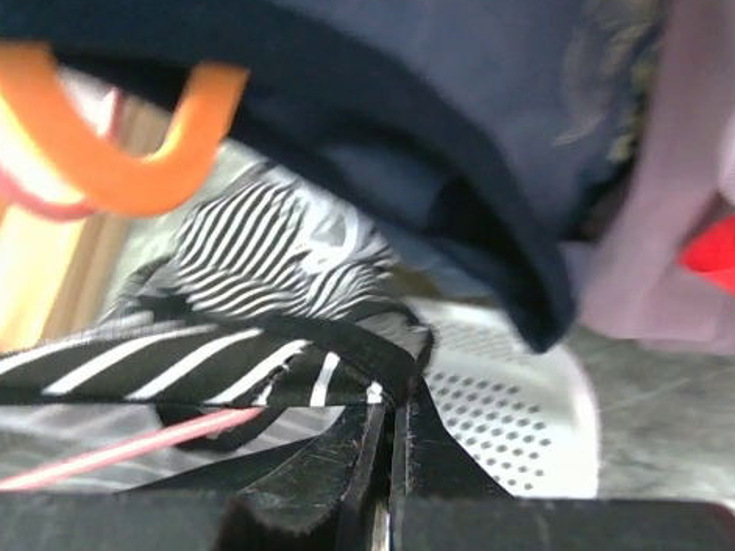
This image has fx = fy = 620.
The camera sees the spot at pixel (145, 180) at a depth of 13.5 centimeters.
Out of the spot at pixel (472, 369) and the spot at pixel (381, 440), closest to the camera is the spot at pixel (381, 440).
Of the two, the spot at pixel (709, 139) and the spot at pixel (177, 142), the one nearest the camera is the spot at pixel (177, 142).
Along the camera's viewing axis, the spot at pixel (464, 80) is 20.3 centimeters out.
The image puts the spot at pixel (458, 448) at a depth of 9.2 centimeters.
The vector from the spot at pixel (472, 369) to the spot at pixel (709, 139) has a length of 23.1 centimeters.
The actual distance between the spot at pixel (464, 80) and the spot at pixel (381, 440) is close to 14.2 centimeters.
